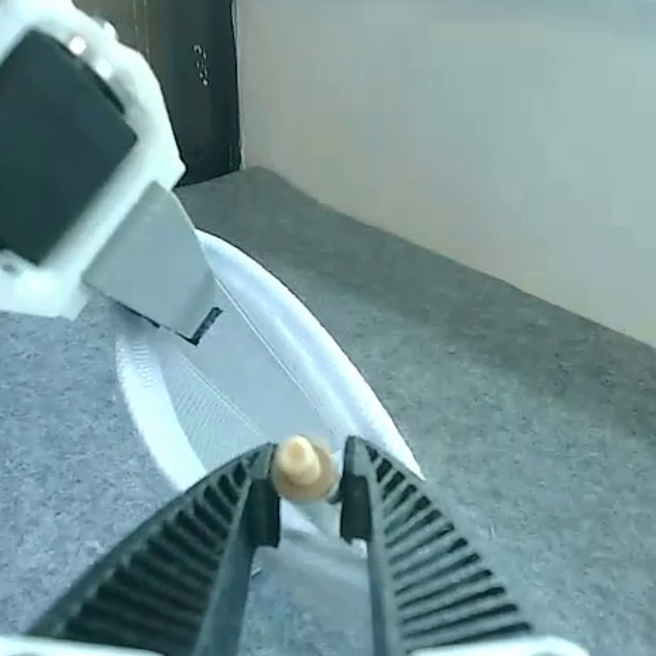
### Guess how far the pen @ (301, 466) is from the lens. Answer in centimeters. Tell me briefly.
The pen @ (301, 466) sits 12 centimeters from the camera.

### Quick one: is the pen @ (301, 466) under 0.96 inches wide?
yep

